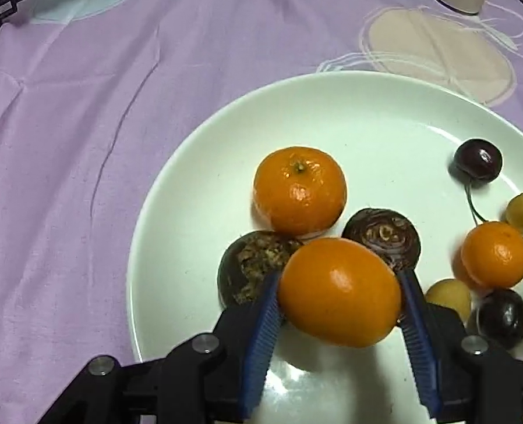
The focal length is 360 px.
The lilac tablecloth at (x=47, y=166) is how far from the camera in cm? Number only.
20.6
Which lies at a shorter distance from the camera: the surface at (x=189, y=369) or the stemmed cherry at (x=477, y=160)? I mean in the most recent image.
surface at (x=189, y=369)
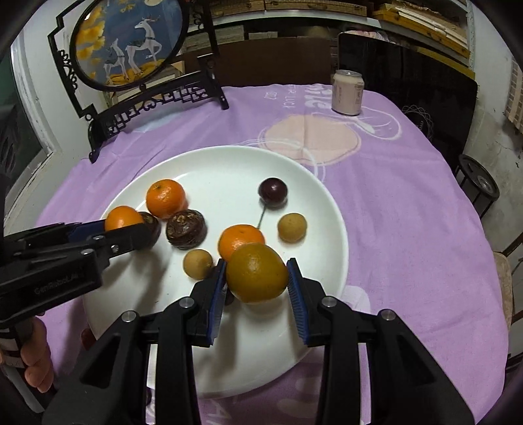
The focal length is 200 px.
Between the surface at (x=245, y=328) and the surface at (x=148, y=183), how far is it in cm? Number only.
20.1
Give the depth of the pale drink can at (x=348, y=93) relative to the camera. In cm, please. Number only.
31.1
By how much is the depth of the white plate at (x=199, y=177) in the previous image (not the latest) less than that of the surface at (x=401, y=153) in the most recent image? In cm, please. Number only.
6.9
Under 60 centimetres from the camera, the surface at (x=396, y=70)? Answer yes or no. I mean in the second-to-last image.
Yes.
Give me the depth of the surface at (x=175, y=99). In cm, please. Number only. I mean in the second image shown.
42.6
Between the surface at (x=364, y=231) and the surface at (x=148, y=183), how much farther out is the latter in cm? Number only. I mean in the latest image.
4.7
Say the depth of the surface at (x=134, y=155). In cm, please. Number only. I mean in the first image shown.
21.1
